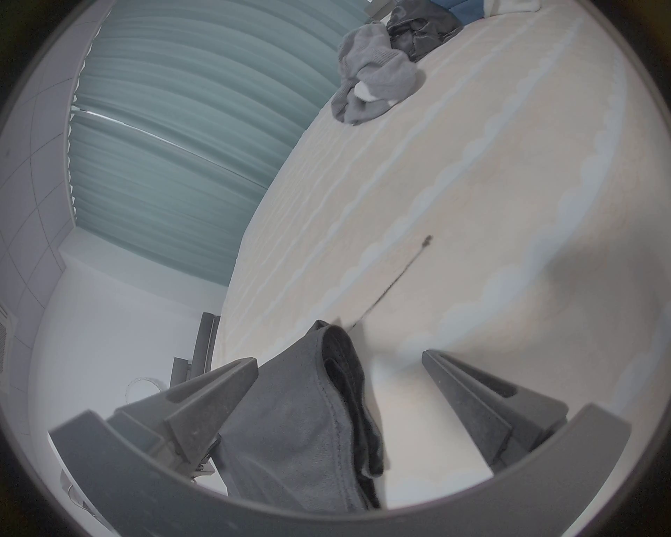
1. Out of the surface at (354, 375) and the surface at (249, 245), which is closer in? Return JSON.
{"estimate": "surface at (354, 375)"}
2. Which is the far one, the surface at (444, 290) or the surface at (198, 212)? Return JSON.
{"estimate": "surface at (198, 212)"}
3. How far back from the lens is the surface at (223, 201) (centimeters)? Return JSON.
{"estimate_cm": 146.2}
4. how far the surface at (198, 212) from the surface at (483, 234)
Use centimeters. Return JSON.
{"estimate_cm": 207.0}
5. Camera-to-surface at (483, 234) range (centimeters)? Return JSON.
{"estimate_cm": 7.9}
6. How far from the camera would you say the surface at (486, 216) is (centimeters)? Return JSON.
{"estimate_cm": 8.0}
